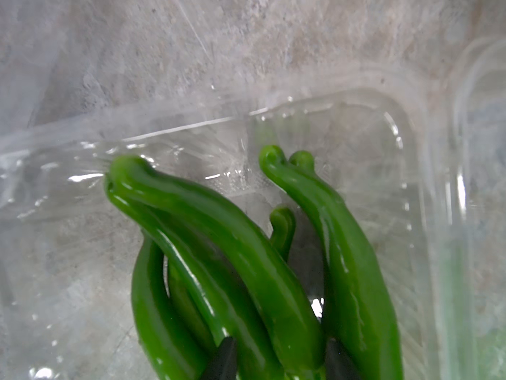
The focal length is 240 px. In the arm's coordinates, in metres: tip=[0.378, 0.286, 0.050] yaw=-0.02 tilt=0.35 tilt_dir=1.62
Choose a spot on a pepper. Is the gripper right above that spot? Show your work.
Pepper: pixel (359, 318)
Where the gripper would land: (288, 349)
Error right in the picture ~ 0.024 m
Error up in the picture ~ 0.018 m
Picture right, in the arm's axes = (cos(yaw), sin(yaw)) = (cos(-0.02), sin(-0.02)) = (1.000, -0.020)
Picture up, in the arm's axes = (-sin(yaw), cos(yaw)) = (0.020, 1.000)
Move = error right * picture right + error up * picture up = 0.024 * (1.000, -0.020) + 0.018 * (0.020, 1.000) = (0.024, 0.018) m
Target = tip + move = (0.378, 0.286) + (0.024, 0.018) = (0.402, 0.304) m
Length of the move = sqrt(0.024**2 + 0.018**2) = 0.030 m
Lined up (within 0.02 m)? 0.030 >= 0.02, so no
